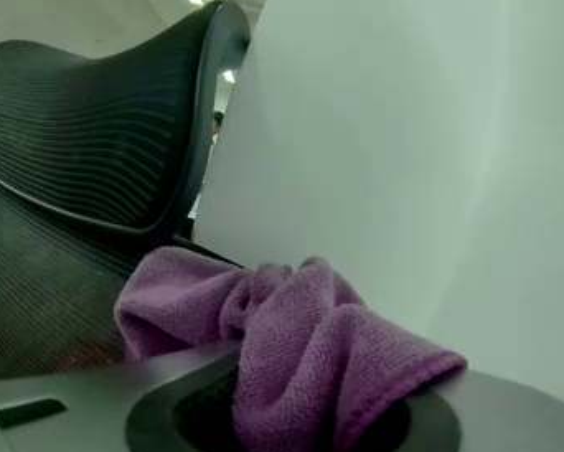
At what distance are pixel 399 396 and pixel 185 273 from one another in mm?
108

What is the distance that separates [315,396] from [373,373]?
0.019 metres

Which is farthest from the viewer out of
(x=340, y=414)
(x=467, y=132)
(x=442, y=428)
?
(x=467, y=132)

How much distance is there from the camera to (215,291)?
112mm

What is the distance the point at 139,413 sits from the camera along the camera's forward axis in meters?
0.048

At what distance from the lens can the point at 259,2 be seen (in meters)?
2.034

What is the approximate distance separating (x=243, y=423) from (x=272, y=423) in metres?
0.011

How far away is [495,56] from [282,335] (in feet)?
0.821

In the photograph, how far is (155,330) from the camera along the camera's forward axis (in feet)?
0.350

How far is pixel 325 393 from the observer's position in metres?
0.068

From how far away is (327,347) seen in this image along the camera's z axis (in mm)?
74

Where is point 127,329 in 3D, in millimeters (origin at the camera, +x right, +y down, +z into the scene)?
(-74, 49, 105)

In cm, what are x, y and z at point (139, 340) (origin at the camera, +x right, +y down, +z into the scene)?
(-6.8, 5.5, 10.5)

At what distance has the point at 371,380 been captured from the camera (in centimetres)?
6.2

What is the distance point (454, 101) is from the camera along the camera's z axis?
0.143 metres

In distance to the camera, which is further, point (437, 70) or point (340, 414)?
point (437, 70)

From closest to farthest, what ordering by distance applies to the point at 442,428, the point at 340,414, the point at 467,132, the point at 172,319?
the point at 442,428 < the point at 340,414 < the point at 172,319 < the point at 467,132

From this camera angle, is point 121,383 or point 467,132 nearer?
point 121,383

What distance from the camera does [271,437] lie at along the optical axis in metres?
0.064

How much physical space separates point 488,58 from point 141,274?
0.283 meters

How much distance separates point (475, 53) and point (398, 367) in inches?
8.80

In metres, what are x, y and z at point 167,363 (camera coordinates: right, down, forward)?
(-0.039, 0.046, 0.074)

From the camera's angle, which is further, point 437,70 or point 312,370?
point 437,70
